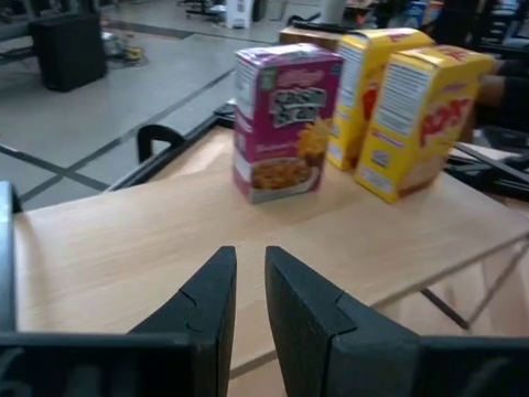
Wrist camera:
To get the yellow cereal box at (433,73) out of the picture by the longest sideways route, do I slide it left or right? left
If I poke the yellow cereal box at (433,73) on its left side, will it slide toward the centre of the photo? no
